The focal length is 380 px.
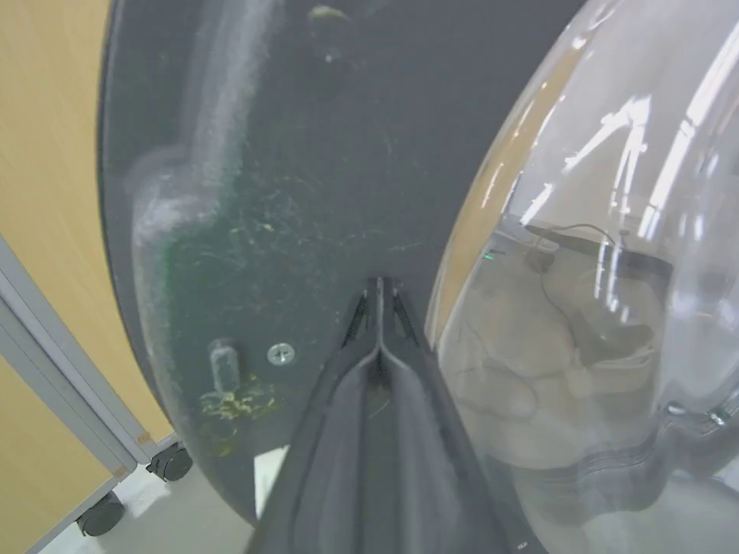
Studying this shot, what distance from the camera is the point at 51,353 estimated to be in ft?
1.052

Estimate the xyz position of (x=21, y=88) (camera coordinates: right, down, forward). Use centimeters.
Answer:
(-26.6, -14.4, 27.9)

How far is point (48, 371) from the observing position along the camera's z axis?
1.074 feet

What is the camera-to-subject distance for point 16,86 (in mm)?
277

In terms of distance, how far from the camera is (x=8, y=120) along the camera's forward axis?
0.273 m

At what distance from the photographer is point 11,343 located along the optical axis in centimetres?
30.5

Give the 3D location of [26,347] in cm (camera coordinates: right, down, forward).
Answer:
(-28.2, 5.8, 31.1)

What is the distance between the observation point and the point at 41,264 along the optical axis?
0.929ft

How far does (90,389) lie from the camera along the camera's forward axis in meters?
0.348

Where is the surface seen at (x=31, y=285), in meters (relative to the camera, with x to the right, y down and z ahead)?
(-0.258, 0.007, 0.289)

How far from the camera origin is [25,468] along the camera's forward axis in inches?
14.99

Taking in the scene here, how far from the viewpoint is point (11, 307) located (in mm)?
292
